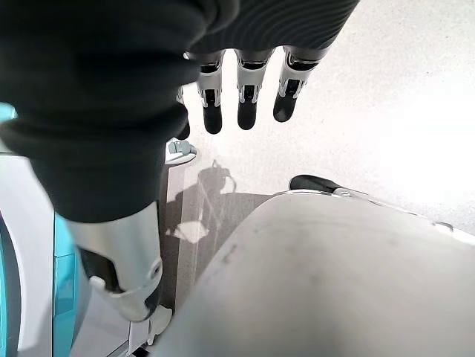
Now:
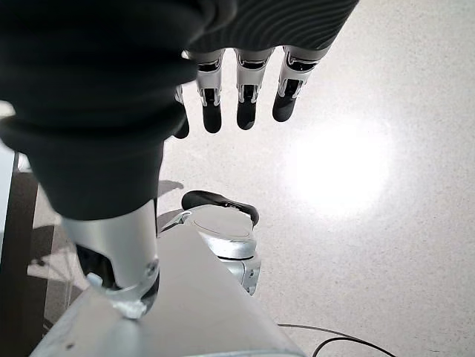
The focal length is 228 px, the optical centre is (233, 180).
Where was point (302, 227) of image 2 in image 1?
[425, 217]
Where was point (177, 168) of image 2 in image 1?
[282, 153]
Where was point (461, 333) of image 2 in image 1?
out of view
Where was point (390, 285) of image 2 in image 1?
out of view
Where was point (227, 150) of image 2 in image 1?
[336, 134]
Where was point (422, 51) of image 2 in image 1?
out of view
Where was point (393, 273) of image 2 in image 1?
out of view
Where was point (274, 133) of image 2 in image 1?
[393, 113]
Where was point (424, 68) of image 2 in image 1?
out of view
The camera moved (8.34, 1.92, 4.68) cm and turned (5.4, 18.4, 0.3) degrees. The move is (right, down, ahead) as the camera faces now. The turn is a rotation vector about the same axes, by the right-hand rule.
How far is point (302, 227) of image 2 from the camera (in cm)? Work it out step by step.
In image 1: (425, 217)
Lens distortion: small
With the camera's turn undone = (425, 217) rotated by (-5.4, -18.4, -0.3) degrees = (326, 230)
Shift in x = 326 - 302 = 24 px
Pixels from centre = 326 - 233 = 93 px
Depth = (focal length * move right - pixels from centre * move ahead) / shift = (228 * 8.34 - 93 * 4.68) / 24 = (1901.52 - 435.24) / 24 = 1466.28 / 24 = 61.1 cm
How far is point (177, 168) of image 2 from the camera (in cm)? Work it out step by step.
In image 1: (282, 153)
Lens distortion: small
With the camera's turn undone = (282, 153) rotated by (-5.4, -18.4, -0.3) degrees = (208, 175)
Shift in x = 208 - 177 = 31 px
Pixels from centre = 208 - 233 = -25 px
Depth = (focal length * move right - pixels from centre * move ahead) / shift = (228 * 8.34 - (-25) * 4.68) / 31 = (1901.52 - (-117)) / 31 = 2018.52 / 31 = 65.1 cm
